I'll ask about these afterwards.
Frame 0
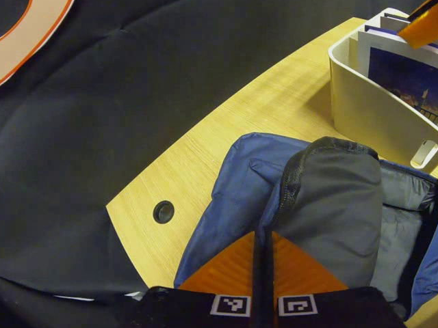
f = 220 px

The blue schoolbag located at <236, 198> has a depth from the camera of 29.6 cm.
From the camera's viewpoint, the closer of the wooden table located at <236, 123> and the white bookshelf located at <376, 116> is the white bookshelf.
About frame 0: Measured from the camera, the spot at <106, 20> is 21.8 cm away.
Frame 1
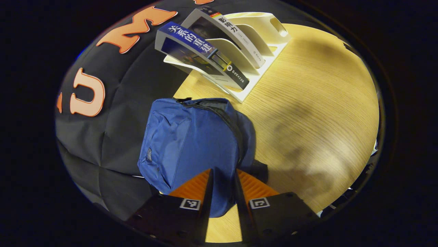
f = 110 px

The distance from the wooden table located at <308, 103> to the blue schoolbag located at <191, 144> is 26.1 cm.
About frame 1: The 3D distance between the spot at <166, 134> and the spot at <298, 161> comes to 33.6 cm.
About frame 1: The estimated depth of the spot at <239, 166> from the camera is 15.8 cm.
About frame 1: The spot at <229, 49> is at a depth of 17.3 cm.
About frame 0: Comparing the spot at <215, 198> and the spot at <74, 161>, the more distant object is the spot at <74, 161>.
